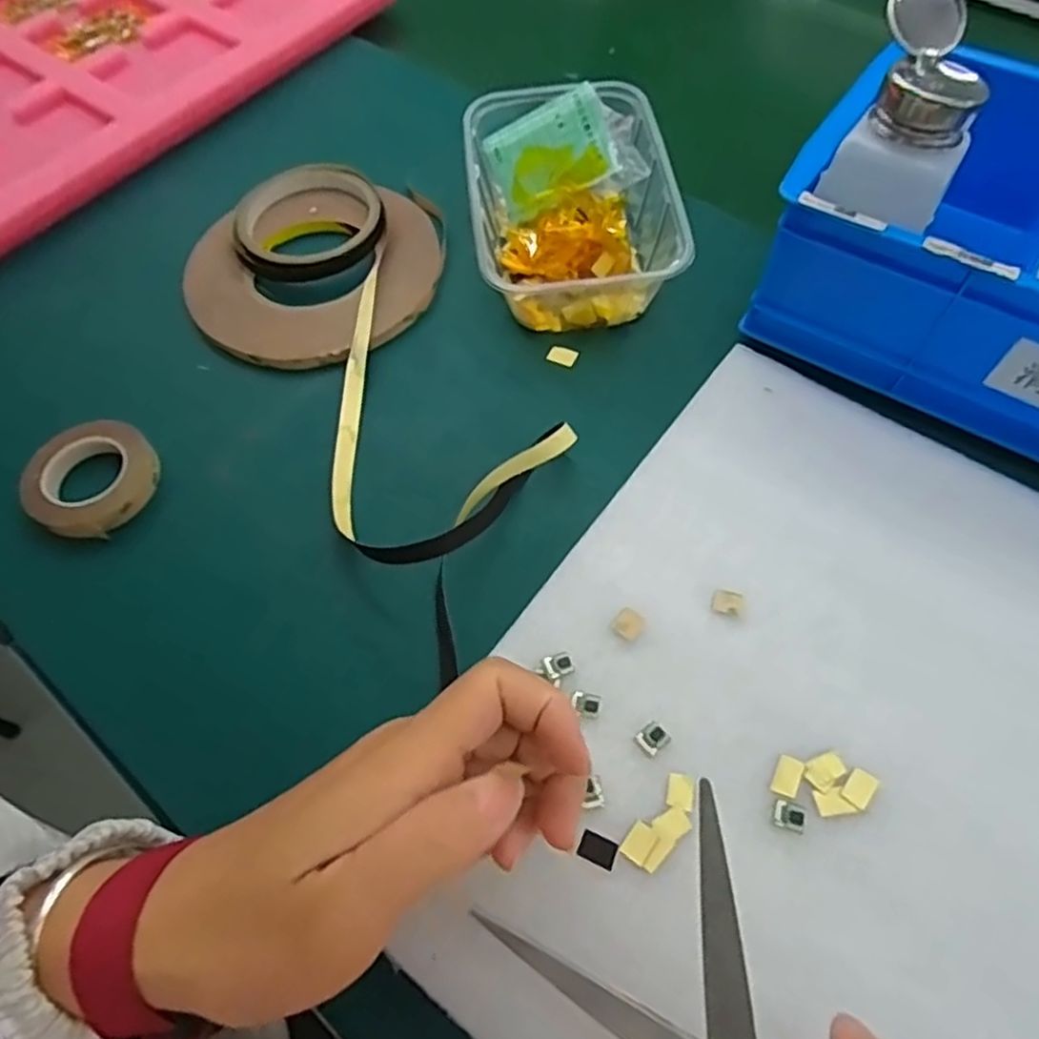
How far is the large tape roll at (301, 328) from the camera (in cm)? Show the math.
Opposite edges: (185, 305), (444, 260)
Actual span ~ 16.2 cm
Apparent span = sqrt((444 - 185)**2 + (305 - 260)**2) = 263 px
Focal length ~ 700 px
Depth = focal length * actual span / apparent span = 700 * 16.2 / 263 = 43.1 cm
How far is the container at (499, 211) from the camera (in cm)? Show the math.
Opposite edges: (583, 82), (581, 329)
Actual span ~ 14.9 cm
Apparent span = sqrt((583 - 581)**2 + (329 - 82)**2) = 247 px
Depth = focal length * actual span / apparent span = 700 * 14.9 / 247 = 42.2 cm
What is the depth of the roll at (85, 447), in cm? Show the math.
Opposite edges: (20, 478), (159, 478)
Actual span ~ 7.3 cm
Apparent span = 159 - 20 = 139 px
Depth = focal length * actual span / apparent span = 700 * 7.3 / 139 = 36.8 cm
